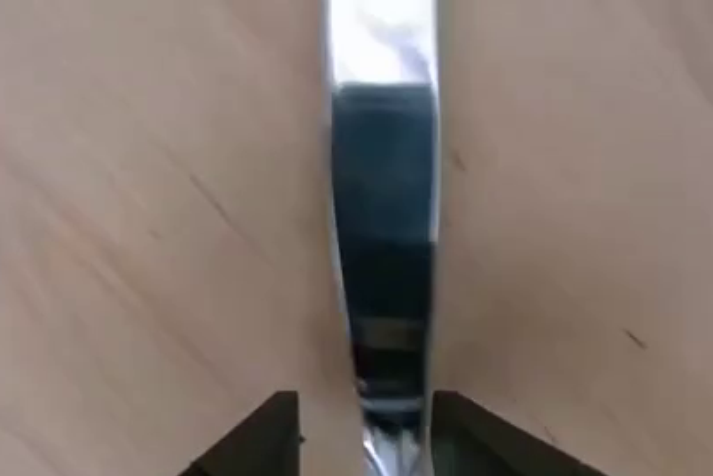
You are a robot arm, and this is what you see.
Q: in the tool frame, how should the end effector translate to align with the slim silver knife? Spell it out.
Right: zero centimetres, up: six centimetres

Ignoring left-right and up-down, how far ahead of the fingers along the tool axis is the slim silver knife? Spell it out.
One centimetre

